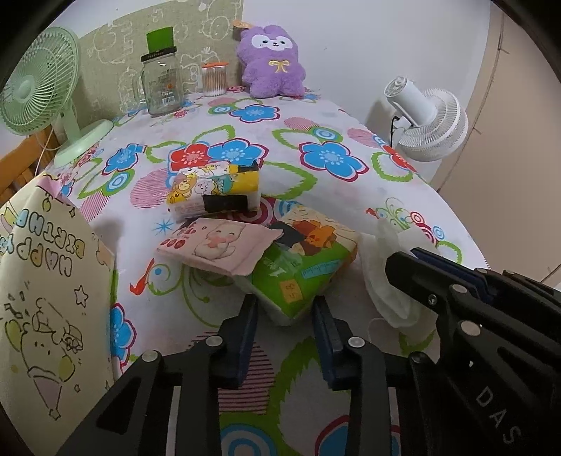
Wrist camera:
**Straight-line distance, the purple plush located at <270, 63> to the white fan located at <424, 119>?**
464 millimetres

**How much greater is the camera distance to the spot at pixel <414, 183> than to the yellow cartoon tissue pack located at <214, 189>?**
71 millimetres

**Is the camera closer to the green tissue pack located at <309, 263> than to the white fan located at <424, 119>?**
yes

